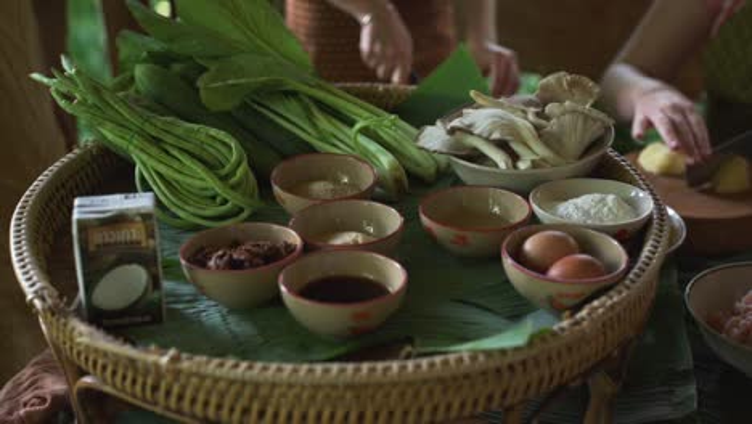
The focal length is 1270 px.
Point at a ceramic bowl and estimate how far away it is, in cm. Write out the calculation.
Location: (531, 174)
Edge pixels: (460, 179), (604, 153)
Apparent span = sqrt((604 - 460)^2 + (179 - 153)^2) = 146 px
True span ≈ 15.1 cm
Distance from the camera = focal length * true span / apparent span = 1270 * 15.1 / 146 = 131.3 cm
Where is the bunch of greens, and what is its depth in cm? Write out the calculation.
Location: (164, 153)
Edge pixels: (34, 74), (251, 212)
Apparent span = sqrt((251 - 34)^2 + (212 - 74)^2) = 257 px
True span ≈ 26.7 cm
Distance from the camera = focal length * true span / apparent span = 1270 * 26.7 / 257 = 131.9 cm
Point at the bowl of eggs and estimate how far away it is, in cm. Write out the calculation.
Location: (561, 264)
Edge pixels: (502, 260), (627, 264)
Apparent span = sqrt((627 - 502)^2 + (264 - 260)^2) = 125 px
True span ≈ 11.3 cm
Distance from the camera = focal length * true span / apparent span = 1270 * 11.3 / 125 = 114.8 cm
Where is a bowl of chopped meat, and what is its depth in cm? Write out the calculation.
Location: (240, 262)
Edge pixels: (183, 272), (301, 249)
Apparent span = sqrt((301 - 183)^2 + (272 - 249)^2) = 120 px
True span ≈ 10.8 cm
Distance from the camera = focal length * true span / apparent span = 1270 * 10.8 / 120 = 114.3 cm
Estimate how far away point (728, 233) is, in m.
1.420
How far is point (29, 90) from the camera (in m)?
1.541
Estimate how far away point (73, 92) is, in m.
1.320
